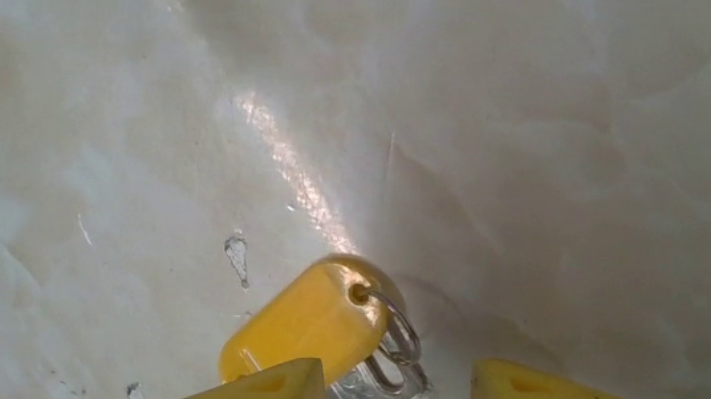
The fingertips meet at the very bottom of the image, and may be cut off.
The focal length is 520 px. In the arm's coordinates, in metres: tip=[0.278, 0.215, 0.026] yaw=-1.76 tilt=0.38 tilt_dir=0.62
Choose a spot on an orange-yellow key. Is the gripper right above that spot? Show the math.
Orange-yellow key: pixel (309, 322)
Where the gripper would land: (420, 342)
Gap right in the picture ≈ -0.022 m
Gap up in the picture ≈ 0.004 m
Picture right, in the arm's axes = (cos(yaw), sin(yaw)) = (cos(-1.76), sin(-1.76)) = (-0.188, -0.982)
Picture up, in the arm's axes = (-sin(yaw), cos(yaw)) = (0.982, -0.188)
Move = gap right · picture right + gap up · picture up = -0.022 · (-0.188, -0.982) + 0.004 · (0.982, -0.188) = (0.008, 0.021) m
Target = tip + move = (0.278, 0.215) + (0.008, 0.021) = (0.286, 0.236) m
Distance to move = √(0.008² + 0.021²) = 0.022 m
Lined up (within 0.02 m)? 0.022 ≥ 0.02, so no
